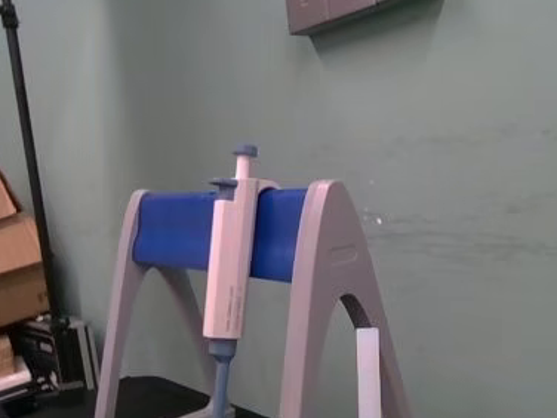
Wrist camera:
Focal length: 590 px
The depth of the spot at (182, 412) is 71.7 cm.
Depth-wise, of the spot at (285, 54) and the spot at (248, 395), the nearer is the spot at (285, 54).
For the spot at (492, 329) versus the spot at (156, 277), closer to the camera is the spot at (492, 329).
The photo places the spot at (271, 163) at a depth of 101.6 cm.
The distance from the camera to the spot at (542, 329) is 66.6 cm.
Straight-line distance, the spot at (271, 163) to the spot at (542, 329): 52.8 cm.
